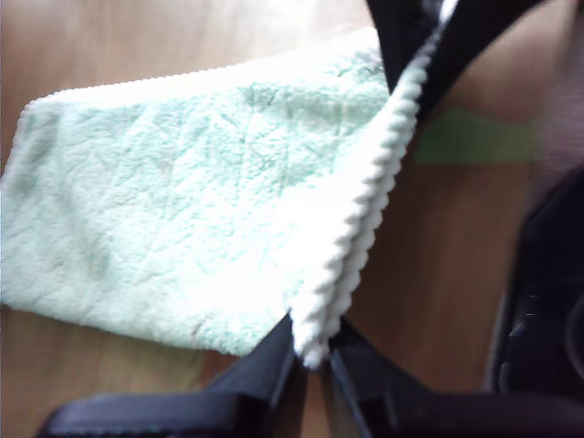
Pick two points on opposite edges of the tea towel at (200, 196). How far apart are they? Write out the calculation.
True size ≈ 13.7 cm
Edges: (170, 345), (227, 66)
Size in pixels = √((227 - 170)² + (345 - 66)²) = 285 px
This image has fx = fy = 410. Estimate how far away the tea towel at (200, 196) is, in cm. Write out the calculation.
Depth = focal length · true size / size in pixels = 410 · 13.7 / 285 = 19.7 cm
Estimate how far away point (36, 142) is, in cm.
26.5
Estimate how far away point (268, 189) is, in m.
0.177
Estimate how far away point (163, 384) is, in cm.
20.0
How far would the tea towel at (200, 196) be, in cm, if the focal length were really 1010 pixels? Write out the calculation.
Depth = focal length · true size / size in pixels = 1010 · 13.7 / 285 = 48.6 cm
